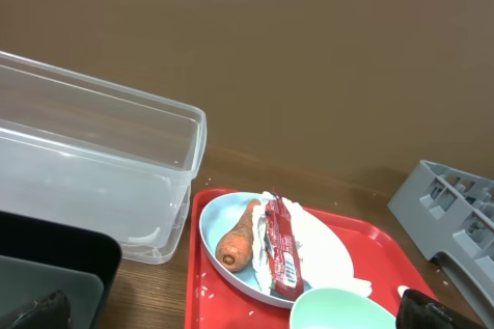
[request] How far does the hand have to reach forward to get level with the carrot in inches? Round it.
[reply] 8 in
